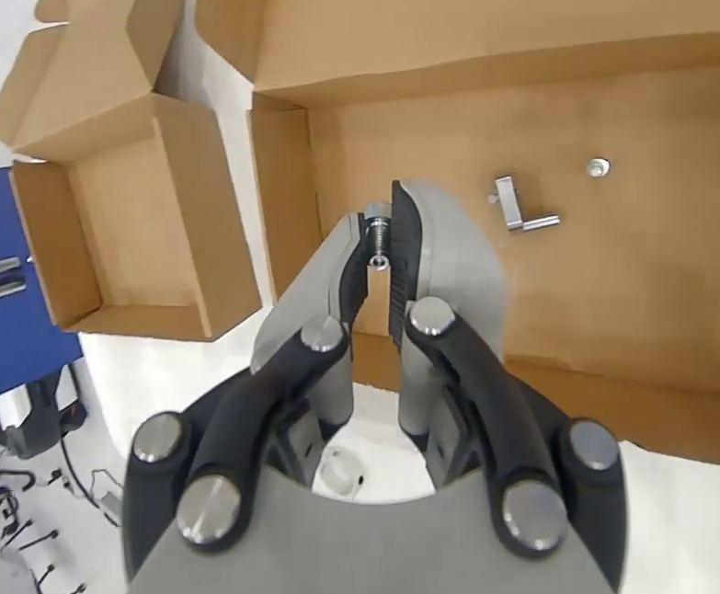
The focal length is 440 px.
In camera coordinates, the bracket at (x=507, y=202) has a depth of 28.2cm.
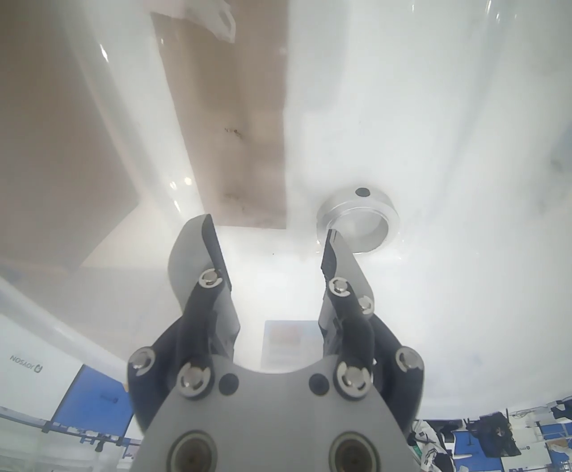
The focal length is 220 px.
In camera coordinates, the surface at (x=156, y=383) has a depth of 6.4cm.
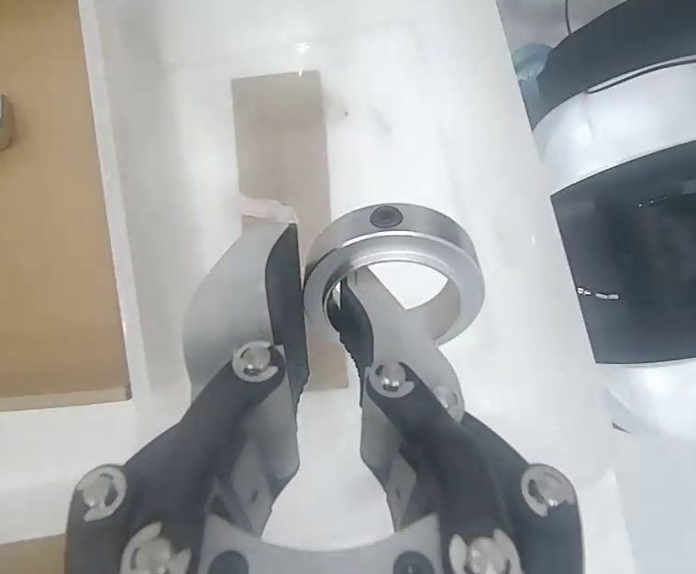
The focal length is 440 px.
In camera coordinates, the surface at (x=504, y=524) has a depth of 6.8cm.
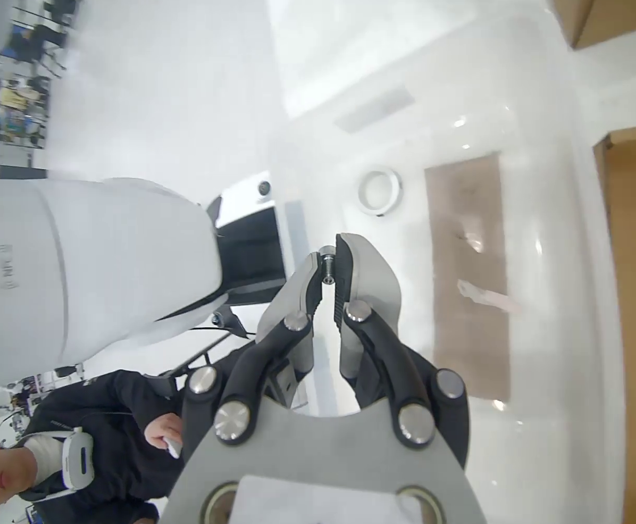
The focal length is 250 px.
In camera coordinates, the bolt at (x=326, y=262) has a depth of 12.1cm.
